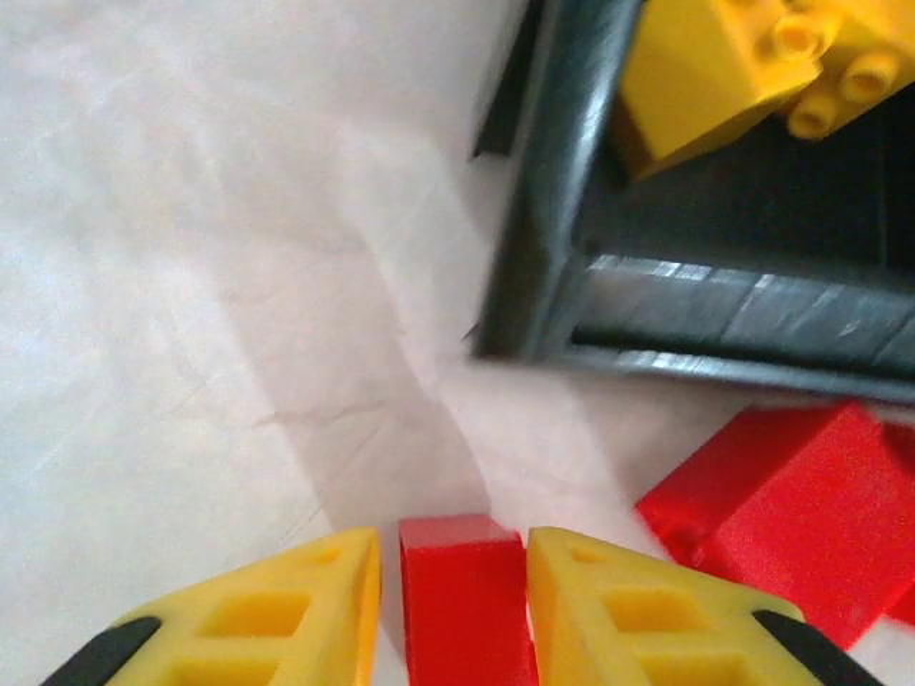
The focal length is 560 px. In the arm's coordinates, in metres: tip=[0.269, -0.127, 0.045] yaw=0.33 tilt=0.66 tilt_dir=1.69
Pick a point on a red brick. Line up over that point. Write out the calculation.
Red brick: pixel (461, 606)
Where the gripper would land: (451, 554)
Offset right in the picture ≈ 0.001 m
Offset up in the picture ≈ -0.009 m
Picture right, in the arm's axes = (cos(yaw), sin(yaw)) = (cos(0.33), sin(0.33)) = (0.946, 0.324)
Picture up, in the arm's axes = (-sin(yaw), cos(yaw)) = (-0.324, 0.946)
Move = offset right × picture right + offset up × picture up = 0.001 × (0.946, 0.324) + (-0.009) × (-0.324, 0.946) = (0.004, -0.008) m
Goal = tip + move = (0.269, -0.127) + (0.004, -0.008) = (0.273, -0.135) m
Length of the move = √(0.004² + (-0.008)²) = 0.009 m
Lined up before moving (within 0.02 m)? 0.009 < 0.02, so yes
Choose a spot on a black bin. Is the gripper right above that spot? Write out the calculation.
Black bin: pixel (549, 216)
Where the gripper would land: (451, 554)
Offset right in the picture ≈ 0.010 m
Offset up in the picture ≈ 0.050 m
Picture right, in the arm's axes = (cos(yaw), sin(yaw)) = (cos(0.33), sin(0.33)) = (0.946, 0.324)
Picture up, in the arm's axes = (-sin(yaw), cos(yaw)) = (-0.324, 0.946)
Move = offset right × picture right + offset up × picture up = 0.010 × (0.946, 0.324) + 0.050 × (-0.324, 0.946) = (-0.007, 0.051) m
Goal = tip + move = (0.269, -0.127) + (-0.007, 0.051) = (0.262, -0.076) m
Length of the move = √((-0.007)² + 0.051²) = 0.051 m
Lined up (within 0.02 m)? 0.051 ≥ 0.02, so no
